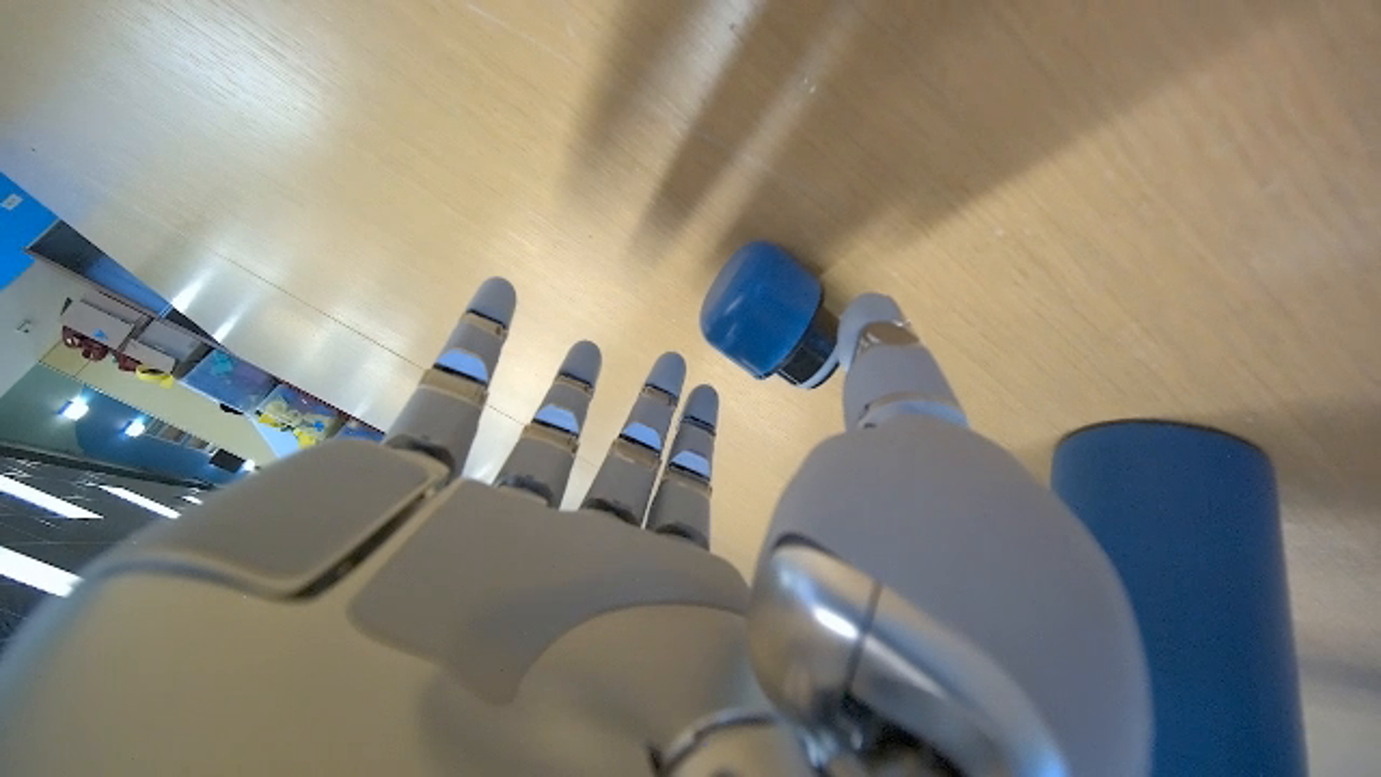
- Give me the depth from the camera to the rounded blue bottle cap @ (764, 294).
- 18.2 centimetres, roughly.
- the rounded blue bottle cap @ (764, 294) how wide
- I'd put it at 3.9 centimetres.
